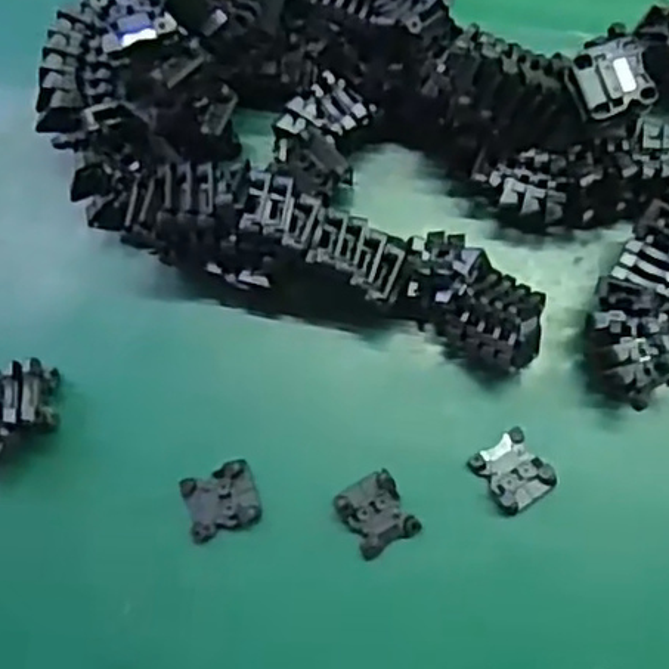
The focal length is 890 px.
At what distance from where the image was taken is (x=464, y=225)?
12.63 inches

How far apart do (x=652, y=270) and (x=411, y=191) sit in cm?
9.1

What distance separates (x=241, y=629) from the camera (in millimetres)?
290

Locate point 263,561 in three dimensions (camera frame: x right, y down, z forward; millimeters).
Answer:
(-23, 75, 295)

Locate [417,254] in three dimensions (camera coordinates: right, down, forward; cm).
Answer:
(2.7, -2.6, 29.0)

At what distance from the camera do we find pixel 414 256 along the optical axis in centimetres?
28.9

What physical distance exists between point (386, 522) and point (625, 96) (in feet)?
0.509

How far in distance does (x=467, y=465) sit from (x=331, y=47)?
5.92 inches

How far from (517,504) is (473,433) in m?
0.028

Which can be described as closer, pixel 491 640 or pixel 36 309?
pixel 491 640

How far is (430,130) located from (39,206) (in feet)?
0.470

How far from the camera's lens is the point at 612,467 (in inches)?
11.74

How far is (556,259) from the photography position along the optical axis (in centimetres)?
31.2

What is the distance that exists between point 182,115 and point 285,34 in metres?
0.055

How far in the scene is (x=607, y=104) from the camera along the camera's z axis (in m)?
0.270

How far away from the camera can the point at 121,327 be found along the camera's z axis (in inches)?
12.47

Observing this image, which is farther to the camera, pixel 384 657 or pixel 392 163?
pixel 392 163

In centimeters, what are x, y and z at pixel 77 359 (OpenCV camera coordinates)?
(-8.8, 0.9, 31.5)

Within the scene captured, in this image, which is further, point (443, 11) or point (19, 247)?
point (19, 247)

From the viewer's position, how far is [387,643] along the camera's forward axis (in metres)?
0.289

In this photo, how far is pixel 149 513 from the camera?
29.6 centimetres
